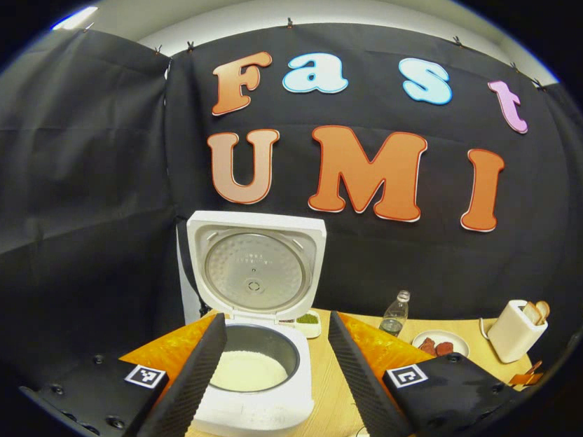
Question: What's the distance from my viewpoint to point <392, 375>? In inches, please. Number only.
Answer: 2.4

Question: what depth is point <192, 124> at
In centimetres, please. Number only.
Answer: 87.2

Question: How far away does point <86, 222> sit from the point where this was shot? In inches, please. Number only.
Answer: 20.1

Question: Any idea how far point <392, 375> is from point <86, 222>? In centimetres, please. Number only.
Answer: 84.8

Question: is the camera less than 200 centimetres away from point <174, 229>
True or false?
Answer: true

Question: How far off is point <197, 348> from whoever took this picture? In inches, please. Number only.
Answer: 3.5

